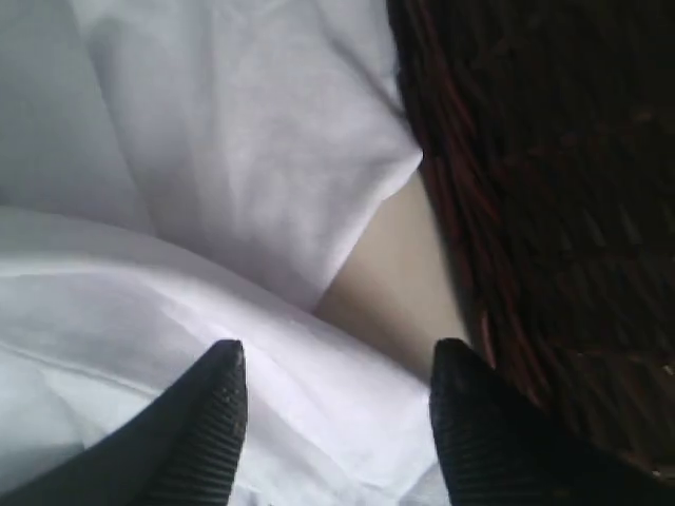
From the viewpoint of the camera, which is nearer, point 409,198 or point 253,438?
point 253,438

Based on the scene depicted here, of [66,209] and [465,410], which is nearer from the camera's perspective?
[465,410]

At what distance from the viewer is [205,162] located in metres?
0.191

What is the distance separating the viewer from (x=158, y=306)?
169 millimetres

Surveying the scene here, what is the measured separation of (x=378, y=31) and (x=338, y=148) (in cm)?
5.9

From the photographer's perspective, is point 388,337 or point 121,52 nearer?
point 121,52

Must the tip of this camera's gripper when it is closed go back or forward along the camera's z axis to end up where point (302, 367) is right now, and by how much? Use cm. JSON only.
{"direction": "forward", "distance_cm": 6.9}

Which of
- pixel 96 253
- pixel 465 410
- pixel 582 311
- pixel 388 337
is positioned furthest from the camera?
pixel 388 337

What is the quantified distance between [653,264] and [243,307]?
0.426 feet

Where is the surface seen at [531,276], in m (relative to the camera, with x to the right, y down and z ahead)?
(0.076, 0.017, 0.202)

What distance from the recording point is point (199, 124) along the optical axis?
0.192 metres

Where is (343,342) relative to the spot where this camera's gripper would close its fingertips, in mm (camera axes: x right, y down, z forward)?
(2, 8, 78)

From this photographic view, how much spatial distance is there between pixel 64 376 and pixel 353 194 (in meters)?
0.124

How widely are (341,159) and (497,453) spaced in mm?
155

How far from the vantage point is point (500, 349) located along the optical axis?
225 millimetres

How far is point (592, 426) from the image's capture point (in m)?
0.196

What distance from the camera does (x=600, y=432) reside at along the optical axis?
7.61 inches

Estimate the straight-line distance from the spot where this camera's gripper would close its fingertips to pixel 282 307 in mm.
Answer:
71

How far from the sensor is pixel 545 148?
0.180 meters

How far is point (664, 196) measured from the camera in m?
0.151

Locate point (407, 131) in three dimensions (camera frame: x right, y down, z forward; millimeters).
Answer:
(33, -46, 235)

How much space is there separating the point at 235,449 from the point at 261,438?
84 millimetres

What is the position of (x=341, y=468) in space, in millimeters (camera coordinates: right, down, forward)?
(3, 91, 203)

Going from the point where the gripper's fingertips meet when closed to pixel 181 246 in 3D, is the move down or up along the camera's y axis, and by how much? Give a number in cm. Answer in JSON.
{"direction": "up", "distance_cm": 2.9}

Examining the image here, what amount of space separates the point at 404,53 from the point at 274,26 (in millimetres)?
57

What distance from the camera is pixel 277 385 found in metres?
0.189

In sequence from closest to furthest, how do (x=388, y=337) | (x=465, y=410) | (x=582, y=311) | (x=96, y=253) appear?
(x=465, y=410) < (x=96, y=253) < (x=582, y=311) < (x=388, y=337)
